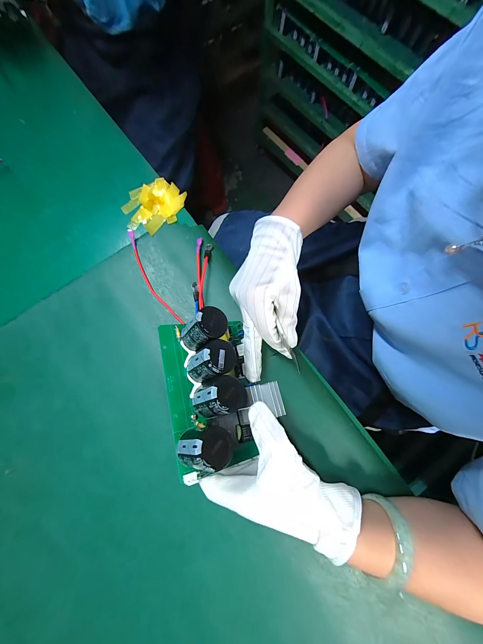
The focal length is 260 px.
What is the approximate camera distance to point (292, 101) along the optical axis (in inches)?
38.80

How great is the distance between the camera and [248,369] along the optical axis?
0.29 m

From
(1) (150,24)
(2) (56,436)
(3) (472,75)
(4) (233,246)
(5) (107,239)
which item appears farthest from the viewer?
(1) (150,24)

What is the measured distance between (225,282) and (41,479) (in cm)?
32.5

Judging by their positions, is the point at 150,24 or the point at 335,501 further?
the point at 150,24

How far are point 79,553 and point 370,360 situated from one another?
42.3 cm

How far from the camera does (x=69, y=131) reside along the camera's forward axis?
0.43 meters

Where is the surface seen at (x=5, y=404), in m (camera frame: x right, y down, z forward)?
(-0.295, 0.102, 0.322)

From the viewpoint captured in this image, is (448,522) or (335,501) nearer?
(335,501)

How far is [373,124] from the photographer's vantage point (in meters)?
0.30

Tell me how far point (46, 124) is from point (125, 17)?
0.27 meters

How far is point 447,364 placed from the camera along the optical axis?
23.4 cm

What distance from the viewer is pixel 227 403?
9.33 inches

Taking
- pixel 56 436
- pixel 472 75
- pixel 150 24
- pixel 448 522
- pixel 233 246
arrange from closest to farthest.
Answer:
pixel 472 75
pixel 448 522
pixel 56 436
pixel 233 246
pixel 150 24

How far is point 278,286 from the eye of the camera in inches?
10.81

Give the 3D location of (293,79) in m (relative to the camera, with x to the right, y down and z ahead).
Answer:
(0.187, -0.878, 0.933)

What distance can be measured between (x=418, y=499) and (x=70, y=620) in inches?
14.97

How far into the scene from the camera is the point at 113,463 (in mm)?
302

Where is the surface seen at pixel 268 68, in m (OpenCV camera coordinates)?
(0.103, -0.969, 0.985)

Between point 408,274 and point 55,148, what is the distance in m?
0.56

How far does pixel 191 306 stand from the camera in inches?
13.94
